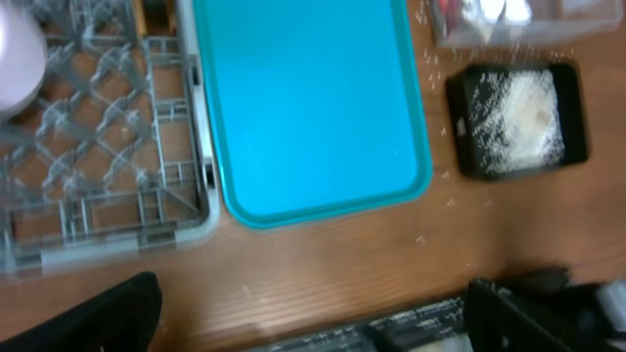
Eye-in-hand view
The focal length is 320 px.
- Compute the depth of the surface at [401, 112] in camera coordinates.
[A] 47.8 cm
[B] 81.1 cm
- A
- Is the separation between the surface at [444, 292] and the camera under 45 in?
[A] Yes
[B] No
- A
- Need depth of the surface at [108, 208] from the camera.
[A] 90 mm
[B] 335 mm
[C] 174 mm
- B
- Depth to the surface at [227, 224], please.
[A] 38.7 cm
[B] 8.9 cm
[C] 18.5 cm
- A
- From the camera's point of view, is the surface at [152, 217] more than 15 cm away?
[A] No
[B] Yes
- B
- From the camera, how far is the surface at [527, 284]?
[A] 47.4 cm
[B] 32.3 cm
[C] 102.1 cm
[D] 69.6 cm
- A
